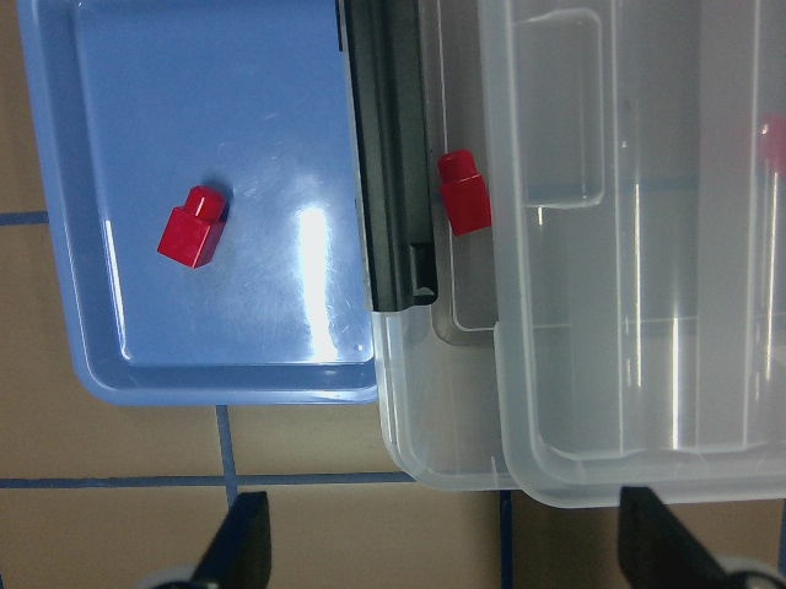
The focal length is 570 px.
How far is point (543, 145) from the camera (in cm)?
42.0
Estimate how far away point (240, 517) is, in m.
0.130
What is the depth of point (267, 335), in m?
0.465
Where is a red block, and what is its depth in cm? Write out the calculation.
Position in the image: (192, 233)
Endpoints: (180, 263), (209, 189)
Size in pixels = √((209 − 180)² + (263 − 189)²) = 79 px
Physical size ≈ 5.9 cm
Depth = focal length × physical size / size in pixels = 570 × 5.9 / 79 = 42.6 cm
